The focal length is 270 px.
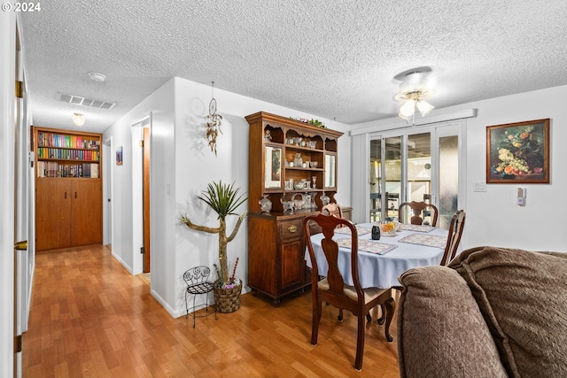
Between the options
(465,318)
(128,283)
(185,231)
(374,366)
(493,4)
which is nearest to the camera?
(465,318)

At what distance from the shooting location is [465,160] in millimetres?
3572

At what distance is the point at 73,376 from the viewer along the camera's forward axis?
1.80m

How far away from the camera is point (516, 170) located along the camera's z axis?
3.16 meters

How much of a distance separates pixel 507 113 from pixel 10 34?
443 centimetres

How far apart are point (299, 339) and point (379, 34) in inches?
96.7

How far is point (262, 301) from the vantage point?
9.76 feet

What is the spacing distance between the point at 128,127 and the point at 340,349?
3883 millimetres

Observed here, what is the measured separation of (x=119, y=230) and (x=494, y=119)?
221 inches

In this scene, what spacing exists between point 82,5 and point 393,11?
1.90 metres

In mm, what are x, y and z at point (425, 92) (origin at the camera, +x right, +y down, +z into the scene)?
(1403, -953, 2627)

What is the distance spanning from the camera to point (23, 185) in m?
2.19

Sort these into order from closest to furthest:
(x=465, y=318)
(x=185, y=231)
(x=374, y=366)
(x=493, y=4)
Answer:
(x=465, y=318)
(x=493, y=4)
(x=374, y=366)
(x=185, y=231)

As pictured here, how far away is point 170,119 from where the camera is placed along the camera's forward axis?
273 centimetres

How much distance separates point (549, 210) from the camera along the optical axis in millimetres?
2961

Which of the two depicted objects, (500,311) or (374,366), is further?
(374,366)

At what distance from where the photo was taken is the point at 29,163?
293cm

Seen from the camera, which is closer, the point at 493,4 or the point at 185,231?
the point at 493,4

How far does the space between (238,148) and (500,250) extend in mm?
2740

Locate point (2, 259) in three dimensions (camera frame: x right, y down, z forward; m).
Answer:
(-1.12, 0.28, 1.06)

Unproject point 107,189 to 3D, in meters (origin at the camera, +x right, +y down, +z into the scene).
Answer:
(-3.55, 0.00, 5.37)

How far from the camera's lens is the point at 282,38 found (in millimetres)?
1974
